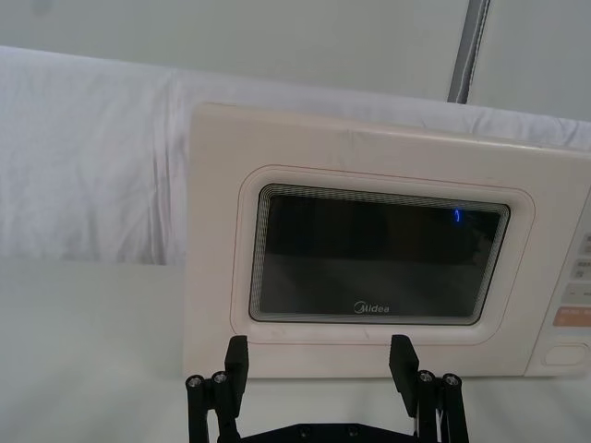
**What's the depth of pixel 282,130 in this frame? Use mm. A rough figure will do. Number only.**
270

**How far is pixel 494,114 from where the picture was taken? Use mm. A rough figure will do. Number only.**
670

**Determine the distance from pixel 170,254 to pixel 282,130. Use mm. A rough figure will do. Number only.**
463

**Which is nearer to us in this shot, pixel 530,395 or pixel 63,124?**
pixel 530,395

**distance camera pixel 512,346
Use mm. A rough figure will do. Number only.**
375

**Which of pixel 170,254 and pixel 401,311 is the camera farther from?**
pixel 170,254

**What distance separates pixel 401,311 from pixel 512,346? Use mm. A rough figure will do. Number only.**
133

